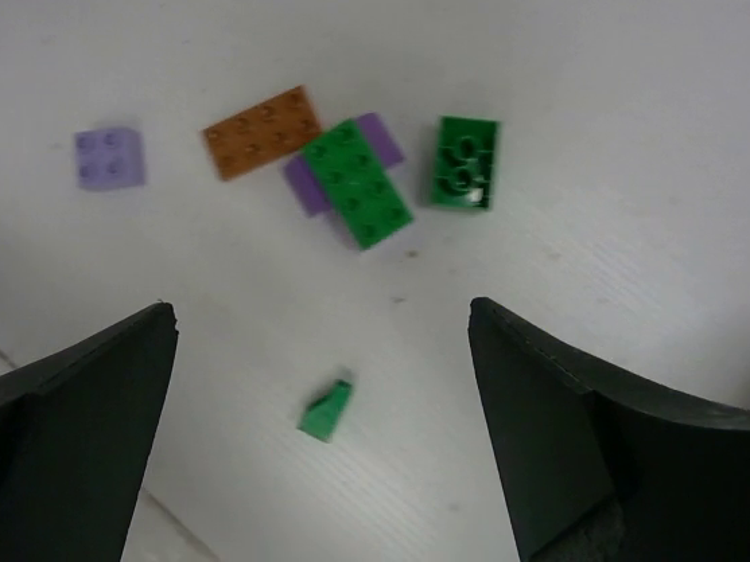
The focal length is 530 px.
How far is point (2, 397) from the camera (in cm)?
8.3
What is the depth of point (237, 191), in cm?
30.7
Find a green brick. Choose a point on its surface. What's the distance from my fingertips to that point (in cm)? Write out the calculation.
Where the fingertips would meet: at (321, 312), depth ≈ 14.9 cm
Green brick: at (342, 162), depth ≈ 27.4 cm
Forward = object depth − fingertip depth = 27.4 − 14.9 = 12.5 cm
Right of the fingertips ≈ 0.6 cm
Down from the fingertips ≈ -6.1 cm
Distance = √(forward² + right² + down²) = √(12.5² + 0.6² + (-6.1)²) = 13.9 cm
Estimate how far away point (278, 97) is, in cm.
29.7
